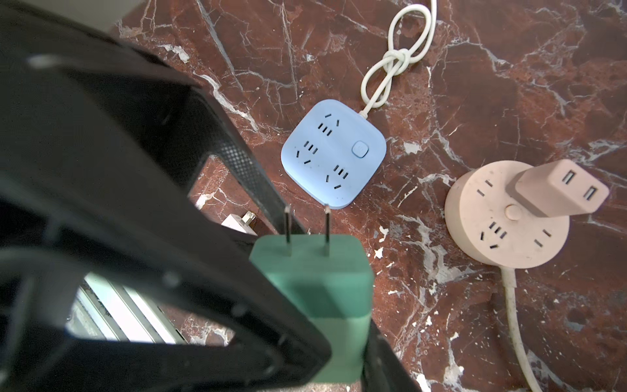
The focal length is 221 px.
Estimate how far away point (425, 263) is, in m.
0.245
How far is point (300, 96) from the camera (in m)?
0.289
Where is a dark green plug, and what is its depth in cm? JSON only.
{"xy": [312, 282], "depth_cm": 6.5}
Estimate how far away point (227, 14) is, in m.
0.318
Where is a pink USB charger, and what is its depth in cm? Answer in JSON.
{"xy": [559, 190], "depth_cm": 17.6}
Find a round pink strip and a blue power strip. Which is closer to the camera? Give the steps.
Round pink strip: pixel (505, 220), depth ≈ 21.8 cm
Blue power strip: pixel (334, 157), depth ≈ 24.0 cm
Depths: 21.8 < 24.0
Closer to the camera: round pink strip
